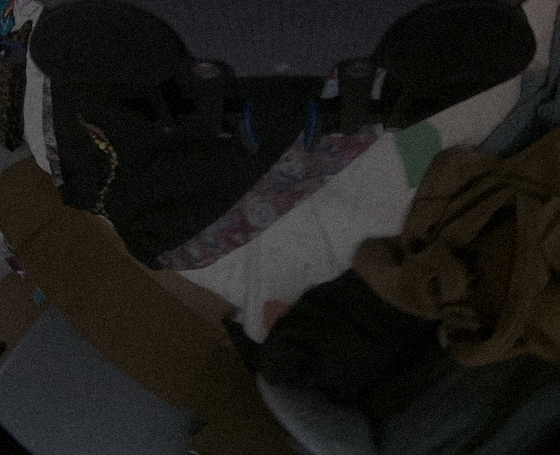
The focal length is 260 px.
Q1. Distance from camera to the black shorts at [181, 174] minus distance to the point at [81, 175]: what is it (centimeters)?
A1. -6.2 cm.

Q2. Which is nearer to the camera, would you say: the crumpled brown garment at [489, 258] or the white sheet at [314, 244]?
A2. The crumpled brown garment.

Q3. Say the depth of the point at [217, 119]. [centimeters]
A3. 9.1 cm.

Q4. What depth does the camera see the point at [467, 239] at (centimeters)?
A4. 18.7 cm.

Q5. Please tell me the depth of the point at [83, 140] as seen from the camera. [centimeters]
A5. 34.4 cm.

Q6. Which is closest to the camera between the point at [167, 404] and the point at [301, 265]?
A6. The point at [301, 265].

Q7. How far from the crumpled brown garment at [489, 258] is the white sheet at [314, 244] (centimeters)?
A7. 19.1 cm.

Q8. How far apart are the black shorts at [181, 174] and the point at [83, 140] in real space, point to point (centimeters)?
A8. 23.5 cm.

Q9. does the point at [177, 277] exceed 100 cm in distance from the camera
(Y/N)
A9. N.

